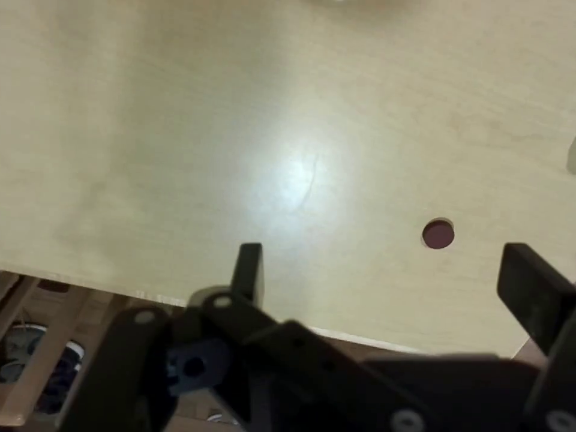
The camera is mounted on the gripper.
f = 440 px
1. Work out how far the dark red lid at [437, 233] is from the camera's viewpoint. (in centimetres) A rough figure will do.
58 cm
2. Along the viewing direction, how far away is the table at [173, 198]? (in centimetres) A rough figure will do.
57 cm
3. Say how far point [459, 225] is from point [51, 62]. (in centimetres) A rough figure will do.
52 cm
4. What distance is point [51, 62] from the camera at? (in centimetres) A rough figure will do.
48 cm
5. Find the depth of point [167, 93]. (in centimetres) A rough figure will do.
50 cm
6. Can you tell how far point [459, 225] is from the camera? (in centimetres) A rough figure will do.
58 cm
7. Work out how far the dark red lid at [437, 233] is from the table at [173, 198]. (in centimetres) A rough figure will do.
35 cm
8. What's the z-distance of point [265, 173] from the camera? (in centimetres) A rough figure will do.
55 cm
